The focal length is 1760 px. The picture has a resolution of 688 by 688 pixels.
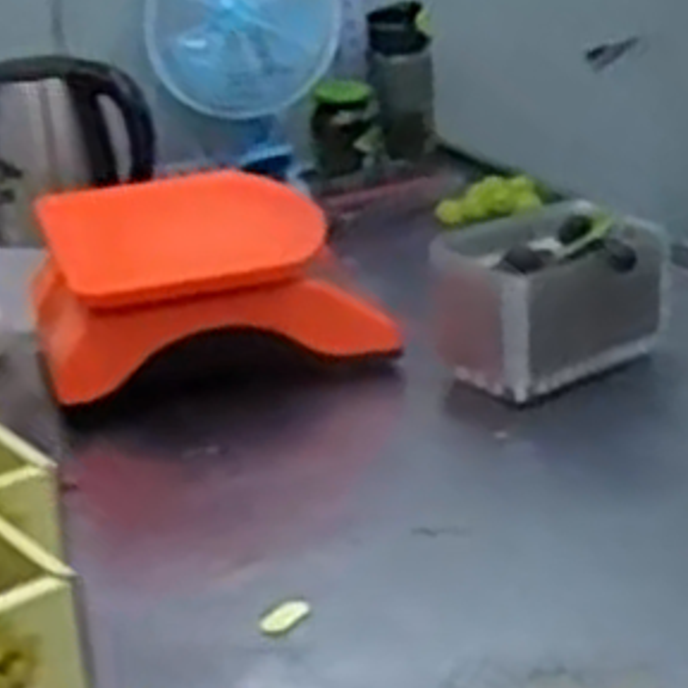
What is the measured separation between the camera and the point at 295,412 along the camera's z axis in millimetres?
1438

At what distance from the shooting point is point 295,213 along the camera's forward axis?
1.45 metres

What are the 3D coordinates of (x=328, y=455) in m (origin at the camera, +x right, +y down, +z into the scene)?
(-0.012, 0.086, 1.394)

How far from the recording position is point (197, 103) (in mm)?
1793

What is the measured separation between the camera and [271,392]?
4.756 ft

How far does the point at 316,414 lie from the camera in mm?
1436

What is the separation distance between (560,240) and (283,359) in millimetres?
248

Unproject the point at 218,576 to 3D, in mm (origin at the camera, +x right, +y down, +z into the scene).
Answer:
(-81, 150, 1164)

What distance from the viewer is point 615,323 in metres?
1.46

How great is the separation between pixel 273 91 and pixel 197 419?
19.37 inches

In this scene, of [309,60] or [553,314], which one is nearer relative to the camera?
[553,314]

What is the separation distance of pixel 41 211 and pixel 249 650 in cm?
61.1

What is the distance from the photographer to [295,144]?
192.3 cm

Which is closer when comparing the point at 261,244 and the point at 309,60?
the point at 261,244

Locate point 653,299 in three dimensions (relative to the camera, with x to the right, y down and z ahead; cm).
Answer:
(26.0, -3.7, 148.1)

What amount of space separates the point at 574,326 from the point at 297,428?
0.776ft

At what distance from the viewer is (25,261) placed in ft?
5.36

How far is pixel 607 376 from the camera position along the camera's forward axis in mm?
1448

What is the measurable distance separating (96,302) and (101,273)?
0.131 ft

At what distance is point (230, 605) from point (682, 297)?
1.911 feet
